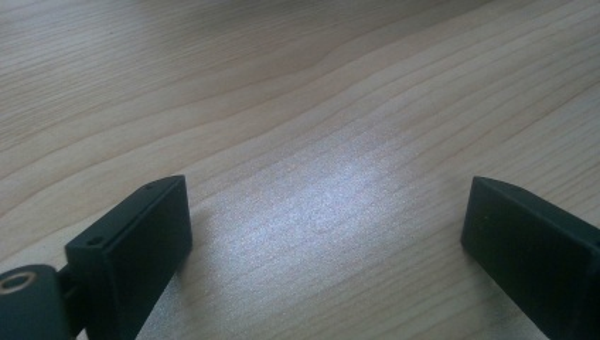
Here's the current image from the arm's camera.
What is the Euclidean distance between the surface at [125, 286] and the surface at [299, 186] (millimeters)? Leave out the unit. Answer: 77
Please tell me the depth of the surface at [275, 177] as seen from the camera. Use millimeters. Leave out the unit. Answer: 133
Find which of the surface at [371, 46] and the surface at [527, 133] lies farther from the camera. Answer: surface at [371, 46]
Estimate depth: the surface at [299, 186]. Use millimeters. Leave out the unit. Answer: 131
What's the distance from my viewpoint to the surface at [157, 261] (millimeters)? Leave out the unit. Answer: 77
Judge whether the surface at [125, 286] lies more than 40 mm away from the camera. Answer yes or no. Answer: yes
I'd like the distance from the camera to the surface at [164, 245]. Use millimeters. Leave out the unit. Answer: 80
